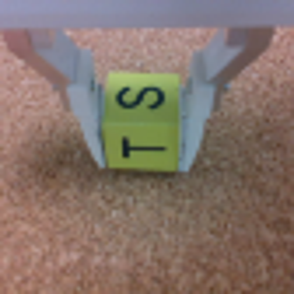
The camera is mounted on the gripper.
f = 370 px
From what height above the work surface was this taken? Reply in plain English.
The camera is 6.2 inches above the work surface.
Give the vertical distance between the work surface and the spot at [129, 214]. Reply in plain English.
Relative to the work surface, the height of the spot at [129, 214] is 0.0 inches.
